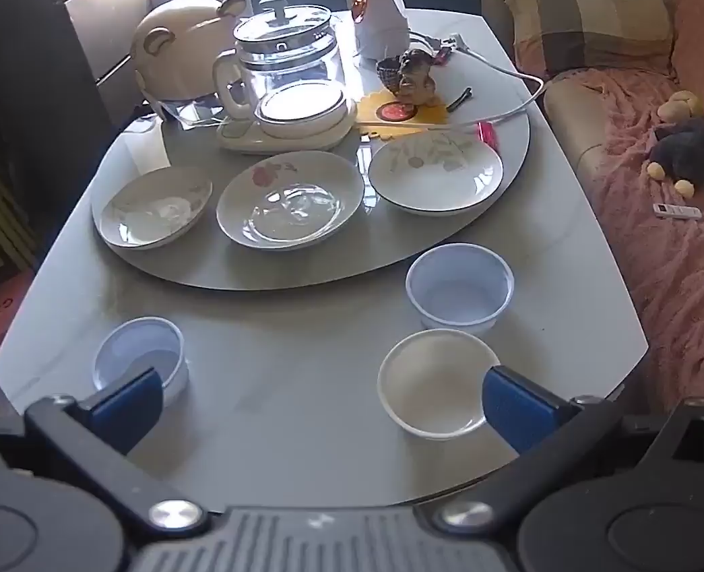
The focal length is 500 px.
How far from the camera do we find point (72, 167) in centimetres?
177.9

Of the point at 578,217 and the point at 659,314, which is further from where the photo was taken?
the point at 659,314

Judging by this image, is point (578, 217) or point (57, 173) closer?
point (578, 217)

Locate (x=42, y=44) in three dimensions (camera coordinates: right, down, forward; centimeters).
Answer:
(-108.0, -83.3, 135.6)

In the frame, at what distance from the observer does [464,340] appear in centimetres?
48.5

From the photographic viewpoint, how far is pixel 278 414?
0.503 meters

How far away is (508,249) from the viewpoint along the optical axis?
23.96 inches

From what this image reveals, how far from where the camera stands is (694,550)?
0.146 ft

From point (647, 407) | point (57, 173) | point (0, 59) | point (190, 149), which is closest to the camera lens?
point (190, 149)

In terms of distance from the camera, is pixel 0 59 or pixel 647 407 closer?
pixel 647 407

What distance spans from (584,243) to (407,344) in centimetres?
29.7

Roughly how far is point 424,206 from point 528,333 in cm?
21.8

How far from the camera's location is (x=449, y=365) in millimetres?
501

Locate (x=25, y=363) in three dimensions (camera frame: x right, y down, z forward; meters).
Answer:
(-0.449, 0.116, 0.582)

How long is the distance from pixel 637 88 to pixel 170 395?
69.12 inches

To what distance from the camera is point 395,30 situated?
2.984 ft

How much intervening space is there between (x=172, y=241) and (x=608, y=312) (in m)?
0.556

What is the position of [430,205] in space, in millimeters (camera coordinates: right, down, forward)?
(102, -104, 641)

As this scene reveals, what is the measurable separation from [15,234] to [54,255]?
1.182 metres

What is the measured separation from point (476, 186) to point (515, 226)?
2.90 inches

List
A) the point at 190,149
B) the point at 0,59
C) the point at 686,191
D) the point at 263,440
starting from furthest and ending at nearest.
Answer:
the point at 0,59 → the point at 686,191 → the point at 190,149 → the point at 263,440

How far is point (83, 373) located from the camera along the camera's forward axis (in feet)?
1.848

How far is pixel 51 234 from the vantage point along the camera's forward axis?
186.0cm
